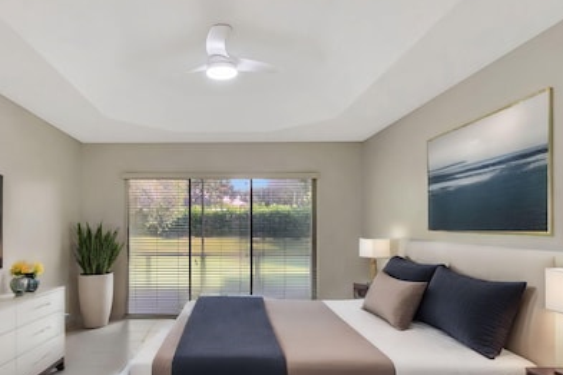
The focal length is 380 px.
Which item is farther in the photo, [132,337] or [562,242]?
[132,337]

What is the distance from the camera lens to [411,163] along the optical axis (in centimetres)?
419

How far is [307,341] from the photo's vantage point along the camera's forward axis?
2.34 metres

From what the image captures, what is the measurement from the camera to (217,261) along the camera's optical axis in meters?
5.21

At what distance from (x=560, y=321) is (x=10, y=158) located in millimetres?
4207

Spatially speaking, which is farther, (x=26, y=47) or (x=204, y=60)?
(x=204, y=60)

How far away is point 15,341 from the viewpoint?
240 cm

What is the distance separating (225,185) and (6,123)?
273 cm

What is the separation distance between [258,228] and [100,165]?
234cm

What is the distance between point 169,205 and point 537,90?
409cm

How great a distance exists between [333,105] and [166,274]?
3.07 metres

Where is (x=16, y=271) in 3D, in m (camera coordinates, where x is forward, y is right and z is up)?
(2.84, -2.19, -0.69)

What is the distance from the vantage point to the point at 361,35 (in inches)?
114

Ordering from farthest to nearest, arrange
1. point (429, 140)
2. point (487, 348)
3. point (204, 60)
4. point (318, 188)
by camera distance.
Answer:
point (318, 188)
point (429, 140)
point (204, 60)
point (487, 348)

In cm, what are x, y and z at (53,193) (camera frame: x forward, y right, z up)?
(411, -263, -7)

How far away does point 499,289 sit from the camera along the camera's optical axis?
7.97ft

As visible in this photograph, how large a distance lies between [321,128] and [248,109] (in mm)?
947

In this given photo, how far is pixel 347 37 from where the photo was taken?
2967 millimetres

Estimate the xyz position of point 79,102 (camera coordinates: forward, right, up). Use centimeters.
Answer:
(350, -192, 80)

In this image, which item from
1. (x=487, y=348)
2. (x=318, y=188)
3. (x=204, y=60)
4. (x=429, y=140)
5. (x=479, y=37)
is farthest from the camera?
(x=318, y=188)

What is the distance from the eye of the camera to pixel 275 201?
17.7 feet

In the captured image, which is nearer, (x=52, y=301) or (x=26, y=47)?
(x=26, y=47)

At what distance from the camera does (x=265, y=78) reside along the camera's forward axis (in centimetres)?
367
